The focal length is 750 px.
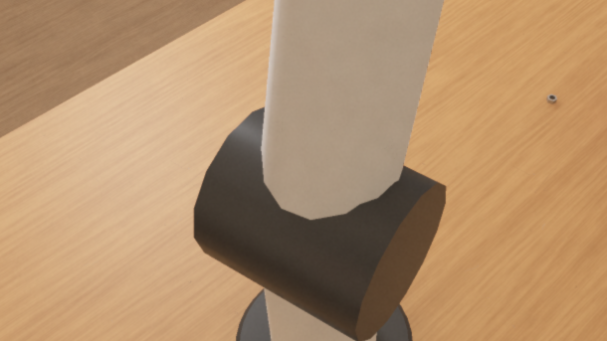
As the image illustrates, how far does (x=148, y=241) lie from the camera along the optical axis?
0.70 metres

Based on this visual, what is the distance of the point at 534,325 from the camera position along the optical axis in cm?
63.4

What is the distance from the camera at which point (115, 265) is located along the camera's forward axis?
68.7 centimetres

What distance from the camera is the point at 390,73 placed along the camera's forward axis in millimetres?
360

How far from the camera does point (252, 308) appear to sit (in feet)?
2.02

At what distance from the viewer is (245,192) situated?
0.43 m

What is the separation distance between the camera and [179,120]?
2.628ft

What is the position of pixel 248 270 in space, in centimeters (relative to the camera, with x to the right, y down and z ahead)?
(-3.3, 6.0, 45.4)

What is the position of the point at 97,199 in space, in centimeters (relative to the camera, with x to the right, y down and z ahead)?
(-19.8, 2.8, 73.7)

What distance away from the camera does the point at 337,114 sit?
372 mm

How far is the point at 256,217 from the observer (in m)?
0.43
